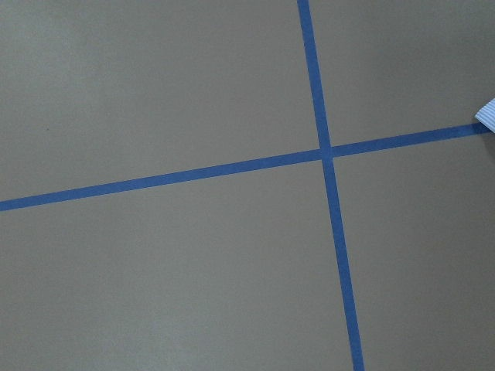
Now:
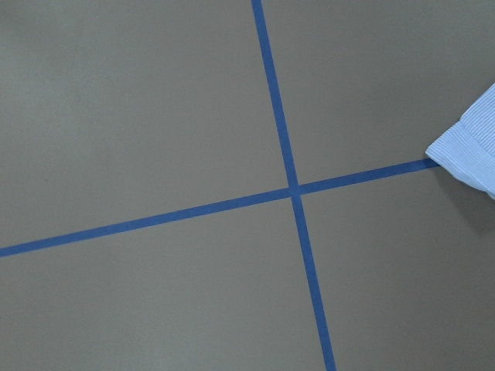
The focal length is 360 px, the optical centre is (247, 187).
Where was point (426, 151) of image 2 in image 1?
[476, 115]
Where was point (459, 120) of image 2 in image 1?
out of view
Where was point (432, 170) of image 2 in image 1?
[481, 136]
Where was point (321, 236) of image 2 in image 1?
[352, 204]
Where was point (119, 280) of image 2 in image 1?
[128, 242]
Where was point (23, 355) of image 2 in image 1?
[21, 317]
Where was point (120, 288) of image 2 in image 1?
[128, 250]
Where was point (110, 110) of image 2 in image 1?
[123, 52]
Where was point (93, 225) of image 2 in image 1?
[101, 180]
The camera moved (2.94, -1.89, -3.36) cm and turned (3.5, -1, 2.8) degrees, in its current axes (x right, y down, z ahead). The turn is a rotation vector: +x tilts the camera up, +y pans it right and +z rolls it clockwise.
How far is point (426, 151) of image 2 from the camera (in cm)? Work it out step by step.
Same point in image 1: (476, 115)
Lens distortion: small
With the camera's turn undone = (476, 115) rotated by (-3.5, 1, -2.8) degrees = (479, 126)
Parallax in x = 479 - 426 = 53 px
Pixels from centre = 479 - 247 = 232 px
Depth = (focal length * move right - pixels from centre * move ahead) / parallax = (360 * 2.94 - 232 * (-3.36)) / 53 = (1058.4 - (-779.52)) / 53 = 1837.92 / 53 = 34.7 cm
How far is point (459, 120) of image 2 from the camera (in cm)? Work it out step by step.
Same point in image 1: out of view, so can't triangulate
Depth by eye ≈ 34.5 cm
